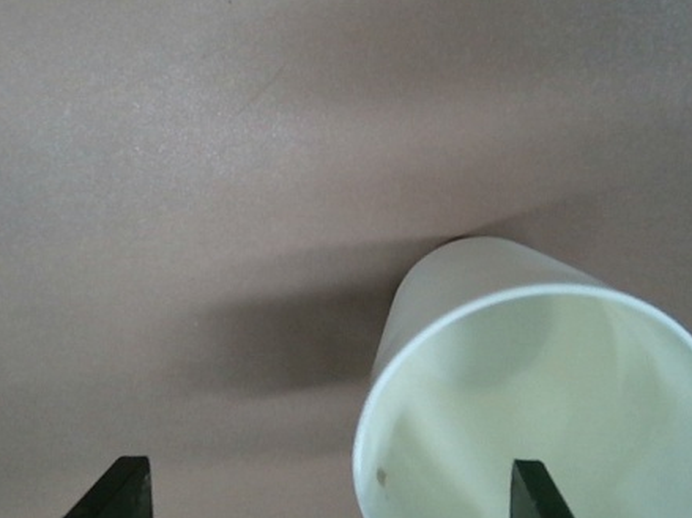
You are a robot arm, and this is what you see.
Q1. is the gripper right of the cup at column 513, row 358
(yes/no)
A1. no

Q2. To point directly at the cup at column 513, row 358, which way does the arm need to shift in the wrist camera view, upward or downward?
A2. up

Q3. Tell me how much farther the gripper must advance to line up with the cup at column 513, row 358. Give it in centimetres. Roughly is fine.
A3. 5 cm

